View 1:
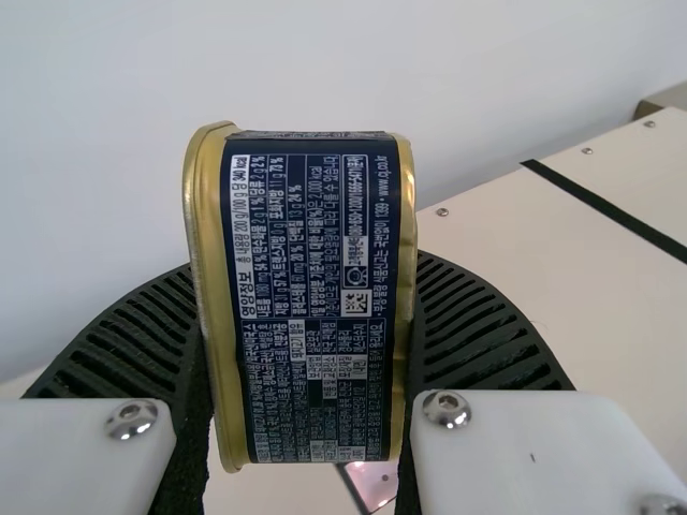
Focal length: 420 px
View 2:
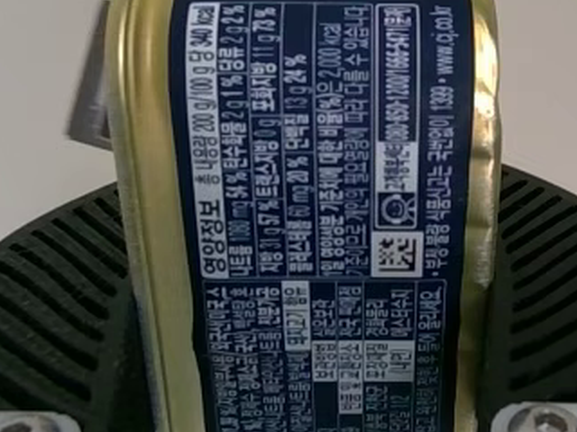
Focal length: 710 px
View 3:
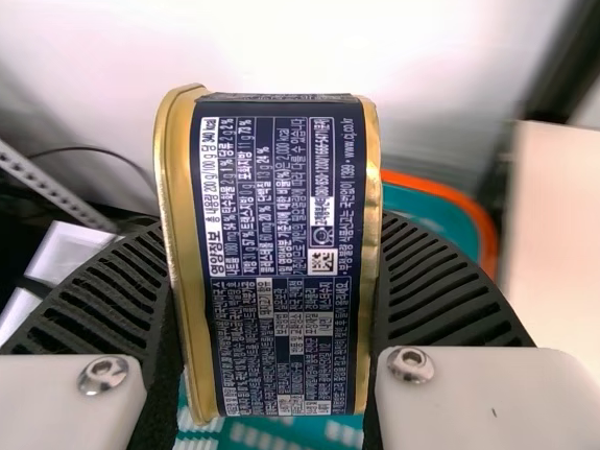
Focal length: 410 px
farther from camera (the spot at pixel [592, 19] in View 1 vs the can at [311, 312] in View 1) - The spot at pixel [592, 19] in View 1.
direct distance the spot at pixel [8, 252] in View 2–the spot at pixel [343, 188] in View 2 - 2 inches.
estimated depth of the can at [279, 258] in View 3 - 4 inches.
